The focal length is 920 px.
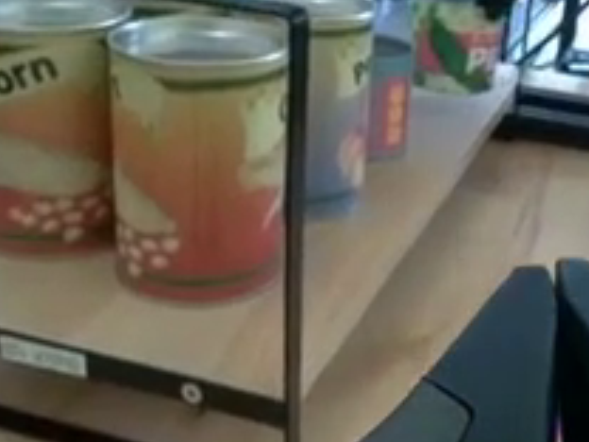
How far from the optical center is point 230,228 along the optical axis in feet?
1.198

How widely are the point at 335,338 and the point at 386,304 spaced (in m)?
0.104

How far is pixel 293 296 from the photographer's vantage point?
0.303 m

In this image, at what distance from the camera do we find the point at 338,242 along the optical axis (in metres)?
0.428

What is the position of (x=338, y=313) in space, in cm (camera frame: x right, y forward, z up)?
(2.0, 37.9, -3.7)

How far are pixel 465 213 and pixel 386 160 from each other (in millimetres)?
75

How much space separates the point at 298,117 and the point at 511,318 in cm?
19.9

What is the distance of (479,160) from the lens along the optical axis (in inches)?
24.84

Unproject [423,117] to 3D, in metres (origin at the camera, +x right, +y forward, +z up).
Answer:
(0.084, 0.582, 0.066)

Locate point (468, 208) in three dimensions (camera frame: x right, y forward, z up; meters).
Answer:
(0.109, 0.562, 0.008)

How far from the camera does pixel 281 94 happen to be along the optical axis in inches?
14.08

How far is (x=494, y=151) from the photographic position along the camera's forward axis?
642mm

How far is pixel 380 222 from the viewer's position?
0.449 meters

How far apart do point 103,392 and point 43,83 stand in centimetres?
12.6

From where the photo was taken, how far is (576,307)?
8.9cm

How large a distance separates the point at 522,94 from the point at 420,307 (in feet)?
0.990

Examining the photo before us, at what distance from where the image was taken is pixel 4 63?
1.209 feet
